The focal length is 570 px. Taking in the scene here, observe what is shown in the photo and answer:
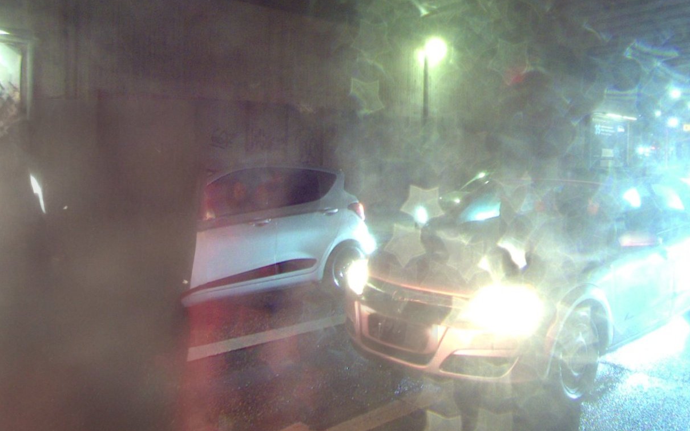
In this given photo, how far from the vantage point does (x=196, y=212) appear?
16.9 ft

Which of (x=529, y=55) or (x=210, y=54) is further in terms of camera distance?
(x=529, y=55)

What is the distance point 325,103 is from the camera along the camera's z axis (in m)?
14.0

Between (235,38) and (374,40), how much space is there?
422 centimetres

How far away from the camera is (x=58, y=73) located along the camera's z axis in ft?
32.8

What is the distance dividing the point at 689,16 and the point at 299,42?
10.6 metres

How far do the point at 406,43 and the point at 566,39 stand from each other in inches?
223

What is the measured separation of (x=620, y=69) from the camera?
23.5 m

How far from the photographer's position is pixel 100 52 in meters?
10.4

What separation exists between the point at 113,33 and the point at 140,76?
0.89m

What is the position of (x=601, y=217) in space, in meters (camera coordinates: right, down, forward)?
(1.77, 0.01, 3.88)

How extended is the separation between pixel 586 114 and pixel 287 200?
20.3 metres

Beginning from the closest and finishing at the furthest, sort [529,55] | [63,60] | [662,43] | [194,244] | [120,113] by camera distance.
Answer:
[194,244]
[63,60]
[120,113]
[662,43]
[529,55]

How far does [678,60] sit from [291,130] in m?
16.7

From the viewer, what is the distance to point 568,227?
5.17 meters

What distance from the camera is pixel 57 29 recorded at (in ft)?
32.5

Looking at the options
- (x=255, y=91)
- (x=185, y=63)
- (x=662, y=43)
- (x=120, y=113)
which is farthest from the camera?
(x=662, y=43)

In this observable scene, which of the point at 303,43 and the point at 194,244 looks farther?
the point at 303,43

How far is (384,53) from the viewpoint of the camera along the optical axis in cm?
1510

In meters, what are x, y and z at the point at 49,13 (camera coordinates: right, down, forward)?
(-5.19, -3.41, 9.80)

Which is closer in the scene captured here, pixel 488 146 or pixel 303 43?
pixel 303 43

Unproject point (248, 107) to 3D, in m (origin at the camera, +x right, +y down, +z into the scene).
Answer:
(-2.15, -2.32, 12.51)

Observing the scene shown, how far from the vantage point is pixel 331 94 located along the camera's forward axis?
46.2ft
